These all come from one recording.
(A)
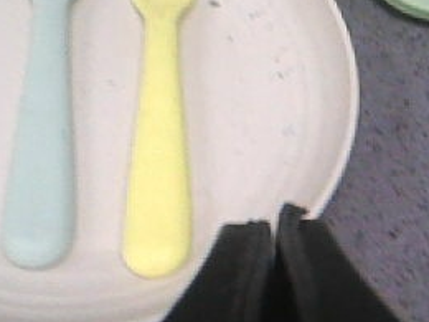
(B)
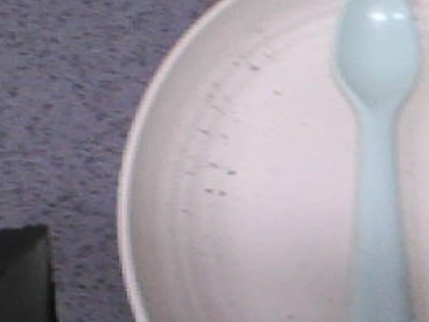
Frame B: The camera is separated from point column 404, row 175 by 29 centimetres.
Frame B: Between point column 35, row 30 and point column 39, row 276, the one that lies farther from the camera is point column 35, row 30.
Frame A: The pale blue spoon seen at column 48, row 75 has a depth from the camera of 30 centimetres.
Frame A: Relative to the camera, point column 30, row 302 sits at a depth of 26 centimetres.
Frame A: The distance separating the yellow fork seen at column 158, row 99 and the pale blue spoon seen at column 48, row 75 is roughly 4 centimetres.
